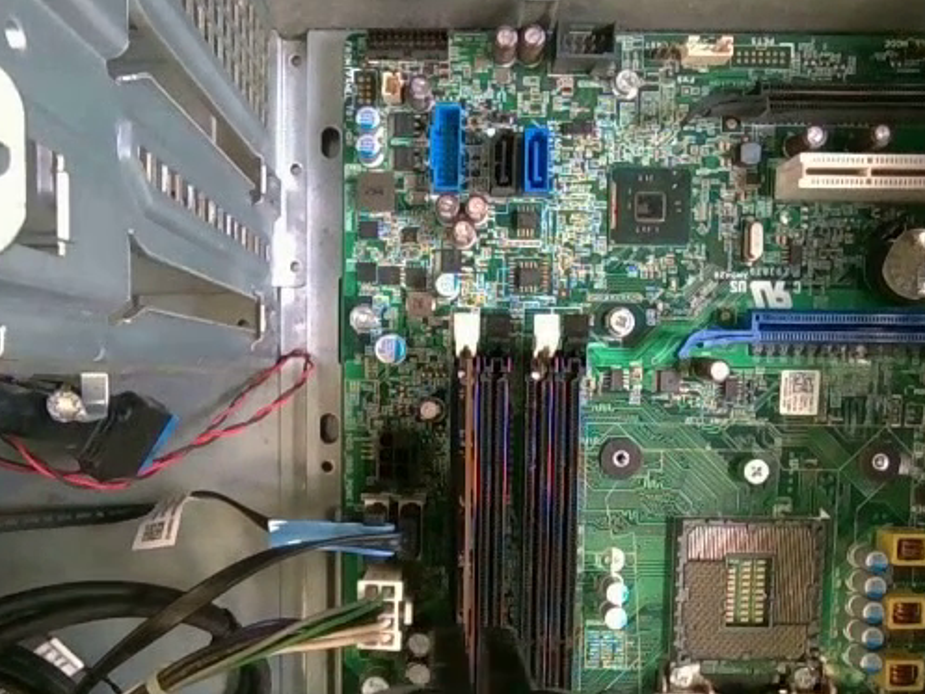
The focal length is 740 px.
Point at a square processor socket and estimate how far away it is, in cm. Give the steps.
Pixel: (749, 573)
Edge pixels: (676, 590), (819, 590)
Size in the image = 819 - 676 = 143 px
Actual size: about 4.2 cm
Depth = focal length * actual size / size in the image = 740 * 4.2 / 143 = 21.7 cm
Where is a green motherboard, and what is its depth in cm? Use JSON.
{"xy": [678, 428], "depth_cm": 21.2}
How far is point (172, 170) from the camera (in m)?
0.127
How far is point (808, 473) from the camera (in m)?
0.212
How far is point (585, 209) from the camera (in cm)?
20.7
